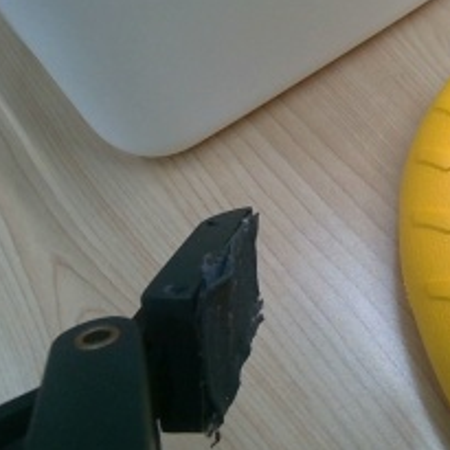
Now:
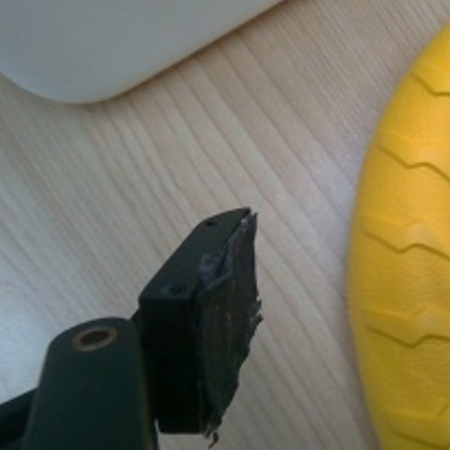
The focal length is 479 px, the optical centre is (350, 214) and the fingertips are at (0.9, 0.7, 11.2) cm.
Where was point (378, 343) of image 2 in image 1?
[441, 307]
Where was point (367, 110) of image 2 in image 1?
[395, 149]
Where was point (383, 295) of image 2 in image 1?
[439, 268]
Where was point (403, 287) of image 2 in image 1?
out of view
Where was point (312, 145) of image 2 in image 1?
[353, 178]
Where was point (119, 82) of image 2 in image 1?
[186, 137]
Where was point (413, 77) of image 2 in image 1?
[436, 109]
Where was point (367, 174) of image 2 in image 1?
[410, 182]
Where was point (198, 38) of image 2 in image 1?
[252, 100]
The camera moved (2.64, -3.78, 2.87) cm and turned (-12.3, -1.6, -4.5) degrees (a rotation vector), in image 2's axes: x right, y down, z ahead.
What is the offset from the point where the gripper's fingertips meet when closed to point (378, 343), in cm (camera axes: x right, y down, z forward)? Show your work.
In image 1: (441, 307)
Lens distortion: small
With the camera's turn undone = (441, 307) rotated by (12.3, 1.6, 4.5) degrees = (450, 211)
Parallax in y = 211 − 343 = -132 px
Pixels from centre = 211 − 214 = -3 px
Depth = (focal length × move down − pixels from centre × move ahead) / parallax = (479 × (-3.78) − (-3) × 2.87) / (-132) = (-1810.62 − (-8.61)) / (-132) = -1802.01 / (-132) = 13.7 cm
Right of the camera = (x − centre x) × depth / focal length = (378 − 350) × 13.7 / 479 = 0.8 cm
Down from the camera = (y − centre y) × depth / focal length = (343 − 214) × 13.7 / 479 = 3.7 cm
From the fingertips = (right, down, depth) − fingertips = (0.8, 3.7, 13.7) − (0.9, 0.7, 11.2) = (-0.1, 3.0, 2.5) cm
Is that point where the fingertips would close? no
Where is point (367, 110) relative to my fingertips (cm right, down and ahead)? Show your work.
In image 1: (395, 149)
Lens distortion: small
With the camera's turn undone = (395, 149) rotated by (12.3, 1.6, 4.5) degrees = (421, 44)
Parallax in y = 44 − 110 = -66 px
Pixels from centre = 44 − 214 = -170 px
Depth = (focal length × move down − pixels from centre × move ahead) / parallax = (479 × (-3.78) − (-170) × 2.87) / (-66) = (-1810.62 − (-487.9)) / (-66) = -1322.72 / (-66) = 20.0 cm
Right of the camera = (x − centre x) × depth / focal length = (367 − 350) × 20.0 / 479 = 0.7 cm
Down from the camera = (y − centre y) × depth / focal length = (110 − 214) × 20.0 / 479 = -4.3 cm
From the fingertips = (right, down, depth) − fingertips = (0.7, -4.3, 20.0) − (0.9, 0.7, 11.2) = (-0.2, -5.0, 8.8) cm
Is that point where the fingertips would close? no
